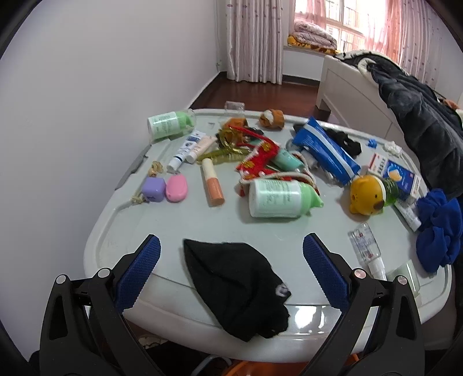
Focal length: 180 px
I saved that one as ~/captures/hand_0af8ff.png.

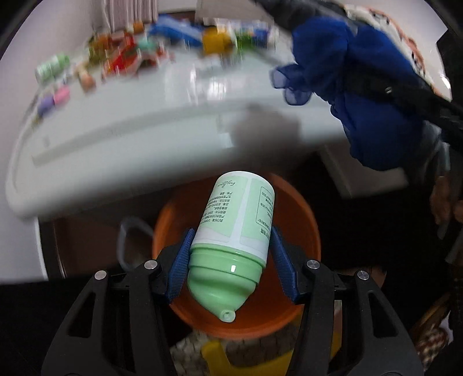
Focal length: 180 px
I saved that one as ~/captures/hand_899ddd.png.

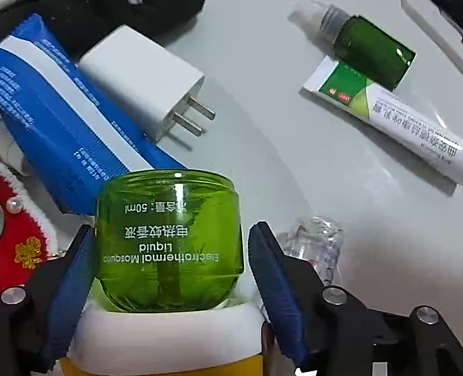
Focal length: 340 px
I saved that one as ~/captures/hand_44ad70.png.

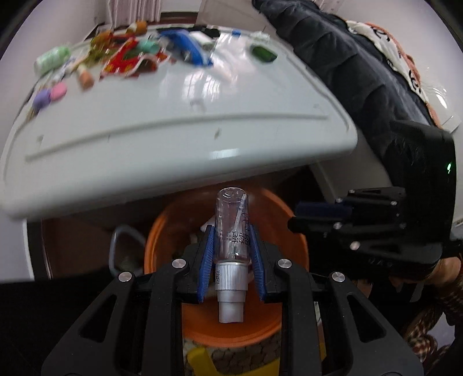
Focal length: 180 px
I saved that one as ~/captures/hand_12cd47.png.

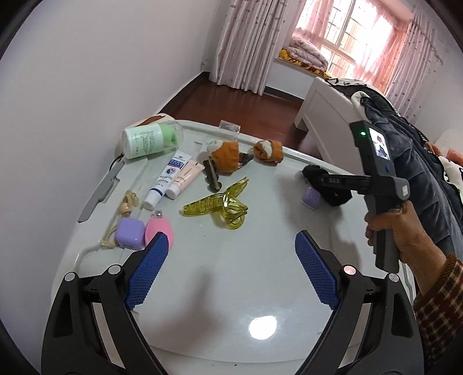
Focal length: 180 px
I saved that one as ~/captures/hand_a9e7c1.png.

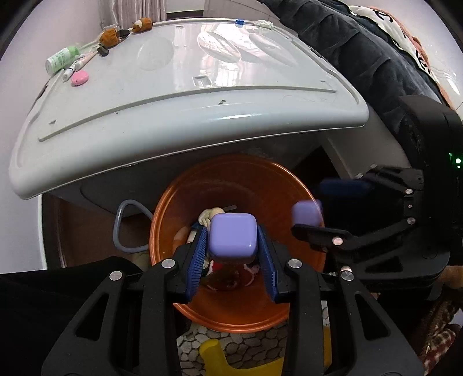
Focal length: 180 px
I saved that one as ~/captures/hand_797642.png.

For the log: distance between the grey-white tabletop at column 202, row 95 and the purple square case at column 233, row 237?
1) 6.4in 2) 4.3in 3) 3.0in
1)
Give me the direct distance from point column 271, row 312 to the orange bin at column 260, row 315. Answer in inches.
0.6in
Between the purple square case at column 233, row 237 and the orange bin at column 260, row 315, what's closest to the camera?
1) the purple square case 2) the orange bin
1)
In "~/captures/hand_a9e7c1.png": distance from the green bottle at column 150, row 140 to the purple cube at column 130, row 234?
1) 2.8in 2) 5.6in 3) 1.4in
2)
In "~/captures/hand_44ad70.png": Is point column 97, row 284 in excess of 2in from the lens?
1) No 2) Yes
2)
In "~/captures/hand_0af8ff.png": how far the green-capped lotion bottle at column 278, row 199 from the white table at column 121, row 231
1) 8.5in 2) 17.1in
1)
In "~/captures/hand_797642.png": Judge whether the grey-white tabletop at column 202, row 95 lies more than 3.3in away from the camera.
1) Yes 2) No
1)
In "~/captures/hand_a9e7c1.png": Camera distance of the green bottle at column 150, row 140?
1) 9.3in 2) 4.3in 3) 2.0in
1)
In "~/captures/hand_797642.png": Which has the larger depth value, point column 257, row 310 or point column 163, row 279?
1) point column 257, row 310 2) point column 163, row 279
1)
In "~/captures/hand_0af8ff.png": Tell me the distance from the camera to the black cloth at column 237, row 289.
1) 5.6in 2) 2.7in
1)
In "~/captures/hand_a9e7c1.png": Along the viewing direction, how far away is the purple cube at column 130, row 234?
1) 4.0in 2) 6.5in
2)
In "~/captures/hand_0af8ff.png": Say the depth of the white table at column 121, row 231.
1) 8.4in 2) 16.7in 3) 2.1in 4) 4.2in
1)
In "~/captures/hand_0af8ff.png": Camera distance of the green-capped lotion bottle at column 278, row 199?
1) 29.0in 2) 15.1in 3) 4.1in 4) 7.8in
4)
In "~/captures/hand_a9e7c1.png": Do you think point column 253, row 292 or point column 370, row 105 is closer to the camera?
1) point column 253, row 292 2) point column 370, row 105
1)
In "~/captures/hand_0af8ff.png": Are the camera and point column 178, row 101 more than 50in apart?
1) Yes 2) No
2)
